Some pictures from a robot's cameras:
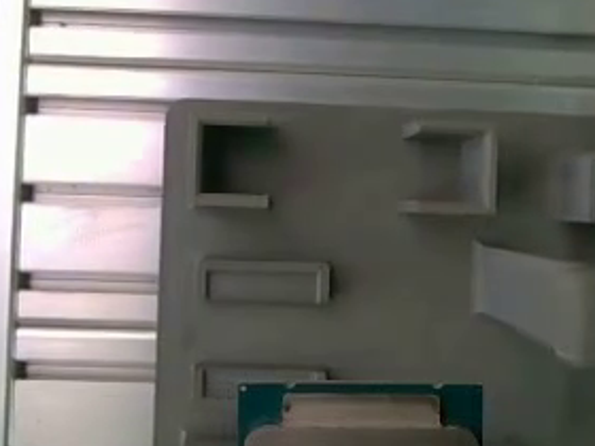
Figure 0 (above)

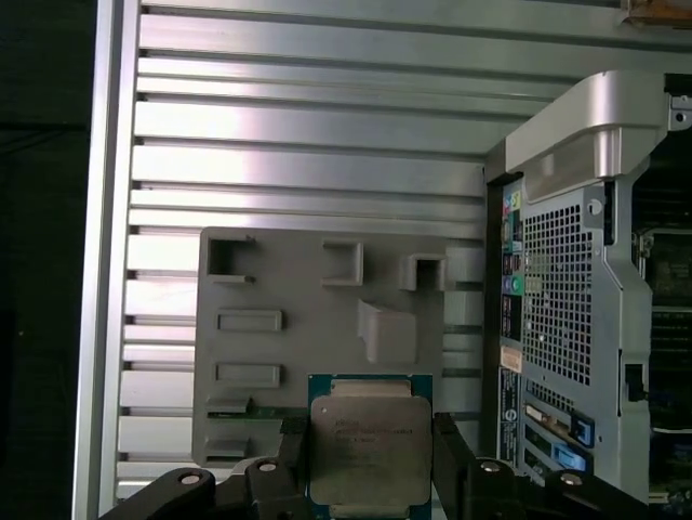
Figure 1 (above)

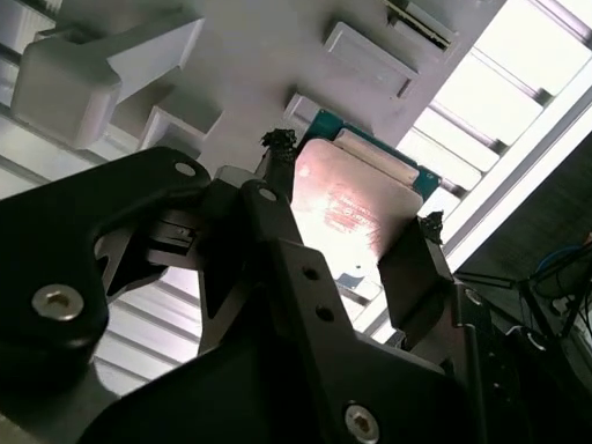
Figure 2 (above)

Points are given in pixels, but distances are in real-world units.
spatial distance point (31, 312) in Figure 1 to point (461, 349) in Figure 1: 126.8 cm.
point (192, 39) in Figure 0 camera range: 38.4 cm.
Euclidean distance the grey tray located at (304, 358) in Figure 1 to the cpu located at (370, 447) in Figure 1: 23.4 cm.
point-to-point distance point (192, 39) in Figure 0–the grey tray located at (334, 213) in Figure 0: 10.3 cm.
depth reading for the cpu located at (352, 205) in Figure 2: 14.4 cm.
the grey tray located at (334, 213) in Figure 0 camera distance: 38.3 cm.
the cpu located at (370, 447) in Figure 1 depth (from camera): 14.8 cm.
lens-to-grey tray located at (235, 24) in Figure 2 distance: 27.3 cm.
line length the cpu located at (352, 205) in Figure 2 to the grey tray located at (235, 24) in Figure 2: 17.8 cm.
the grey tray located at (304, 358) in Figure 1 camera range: 37.8 cm.
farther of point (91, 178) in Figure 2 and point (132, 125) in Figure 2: Point (132, 125) in Figure 2.
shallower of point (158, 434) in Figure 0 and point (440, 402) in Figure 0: Point (440, 402) in Figure 0.
